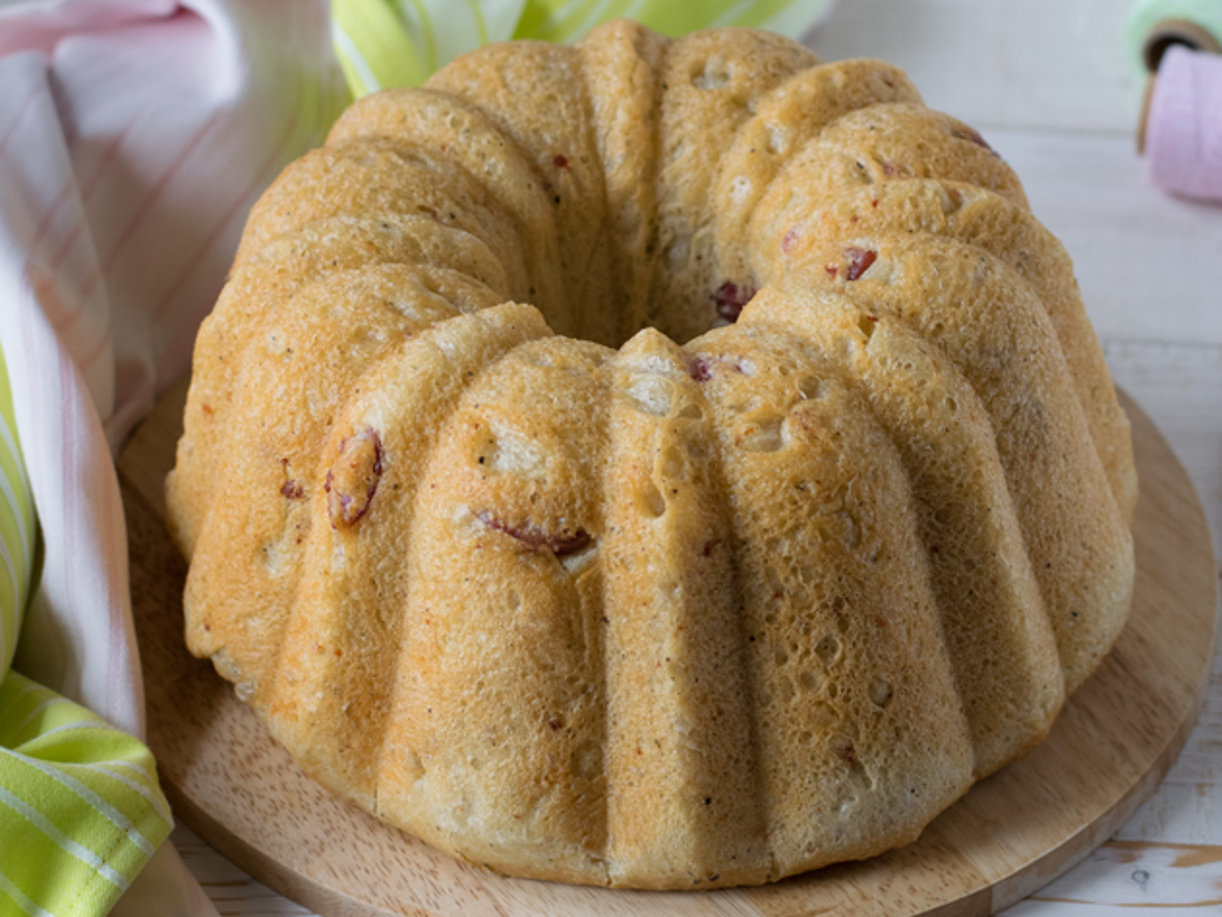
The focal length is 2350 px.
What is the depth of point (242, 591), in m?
0.505
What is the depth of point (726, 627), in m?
0.479
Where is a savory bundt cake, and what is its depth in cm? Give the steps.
Location: (640, 478)
Edge pixels: (184, 440), (1128, 486)
Size in pixels = √((1128 − 184)² + (486 − 440)²) = 945 px
Real size ≈ 19.8 cm
Distance from the camera = focal length × real size ÷ size in pixels = 2350 × 19.8 ÷ 945 = 49.2 cm
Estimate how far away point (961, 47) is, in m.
0.800
